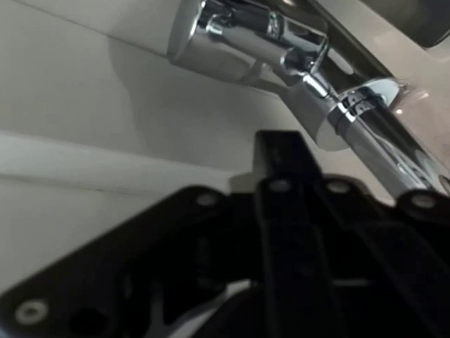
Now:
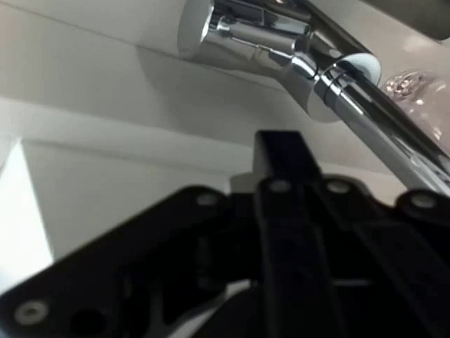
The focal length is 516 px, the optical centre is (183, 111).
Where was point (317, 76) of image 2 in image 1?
[331, 100]
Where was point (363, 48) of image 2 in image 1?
[385, 69]
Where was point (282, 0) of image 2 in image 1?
[289, 0]
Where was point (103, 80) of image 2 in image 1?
[75, 87]
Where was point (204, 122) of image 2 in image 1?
[192, 141]
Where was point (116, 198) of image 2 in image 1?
hidden
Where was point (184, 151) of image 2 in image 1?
[169, 178]
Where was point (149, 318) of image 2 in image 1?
on the gripper
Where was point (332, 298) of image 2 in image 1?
on the gripper
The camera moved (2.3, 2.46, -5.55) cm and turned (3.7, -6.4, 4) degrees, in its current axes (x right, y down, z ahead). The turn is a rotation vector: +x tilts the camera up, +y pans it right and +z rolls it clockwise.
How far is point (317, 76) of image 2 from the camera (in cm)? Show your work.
Same point in image 1: (331, 100)
Lens distortion: small
Without the rotation = (331, 100) rotated by (-3.7, 6.4, -4) degrees = (396, 121)
Shift in x = 396 − 317 = 79 px
Pixels from centre = 396 − 183 = 213 px
Depth = (focal length × move right − pixels from centre × move ahead) ÷ shift = (516 × 2.3 − 213 × (-5.55)) ÷ 79 = (1186.8 − (-1182.15)) ÷ 79 = 2368.95 ÷ 79 = 30.0 cm
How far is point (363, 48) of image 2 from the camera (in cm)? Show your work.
Same point in image 1: (385, 69)
Lens distortion: small
Without the rotation = (385, 69) rotated by (-3.7, 6.4, -4) degrees = (451, 84)
Shift in x = 451 − 363 = 88 px
Pixels from centre = 451 − 183 = 268 px
Depth = (focal length × move right − pixels from centre × move ahead) ÷ shift = (516 × 2.3 − 268 × (-5.55)) ÷ 88 = (1186.8 − (-1487.4)) ÷ 88 = 2674.2 ÷ 88 = 30.4 cm
